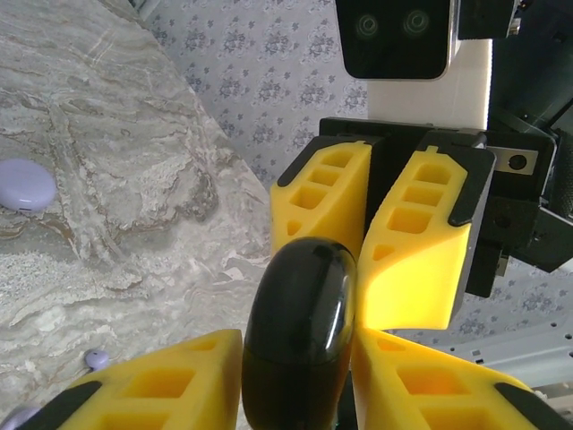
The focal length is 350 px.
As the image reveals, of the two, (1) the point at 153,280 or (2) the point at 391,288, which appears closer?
(2) the point at 391,288

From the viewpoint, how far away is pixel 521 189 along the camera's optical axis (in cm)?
14.0

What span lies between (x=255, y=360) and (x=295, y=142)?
0.671 meters

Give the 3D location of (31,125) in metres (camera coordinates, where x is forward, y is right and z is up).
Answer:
(0.353, -0.263, 0.091)

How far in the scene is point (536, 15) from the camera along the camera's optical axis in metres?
0.165

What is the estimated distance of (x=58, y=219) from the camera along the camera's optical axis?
12.79 inches

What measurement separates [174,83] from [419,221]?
61.5 cm

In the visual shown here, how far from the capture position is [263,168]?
29.72 inches

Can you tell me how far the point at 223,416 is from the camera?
0.225ft

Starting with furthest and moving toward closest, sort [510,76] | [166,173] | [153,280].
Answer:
[166,173]
[153,280]
[510,76]

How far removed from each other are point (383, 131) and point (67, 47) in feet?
1.581

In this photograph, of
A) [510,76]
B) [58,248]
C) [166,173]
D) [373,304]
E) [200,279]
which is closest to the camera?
[373,304]

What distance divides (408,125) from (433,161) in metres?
0.030

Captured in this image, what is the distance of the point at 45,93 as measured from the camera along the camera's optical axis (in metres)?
0.386

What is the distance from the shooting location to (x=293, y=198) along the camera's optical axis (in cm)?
11.9

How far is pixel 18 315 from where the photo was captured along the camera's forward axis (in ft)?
0.860

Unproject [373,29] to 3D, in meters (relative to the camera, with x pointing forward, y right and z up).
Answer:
(0.132, 0.031, 0.070)

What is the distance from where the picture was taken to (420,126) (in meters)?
0.142

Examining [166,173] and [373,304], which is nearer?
[373,304]

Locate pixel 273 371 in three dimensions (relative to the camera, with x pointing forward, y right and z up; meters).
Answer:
(0.066, -0.003, -0.030)

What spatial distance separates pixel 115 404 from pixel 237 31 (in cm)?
73.8

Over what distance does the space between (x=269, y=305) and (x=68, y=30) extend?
1.849 feet

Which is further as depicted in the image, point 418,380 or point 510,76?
point 510,76
